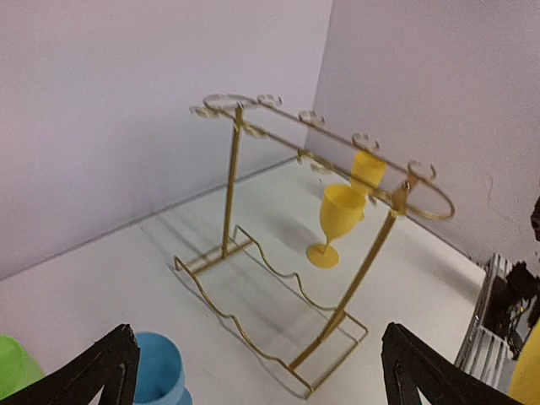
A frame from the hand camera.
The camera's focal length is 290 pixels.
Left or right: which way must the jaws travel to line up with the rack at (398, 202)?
Hmm, right.

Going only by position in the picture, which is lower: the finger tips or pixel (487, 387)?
In the picture, pixel (487, 387) appears lower than the finger tips.

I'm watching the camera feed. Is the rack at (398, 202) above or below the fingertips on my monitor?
In the photo, the rack at (398, 202) is above the fingertips.

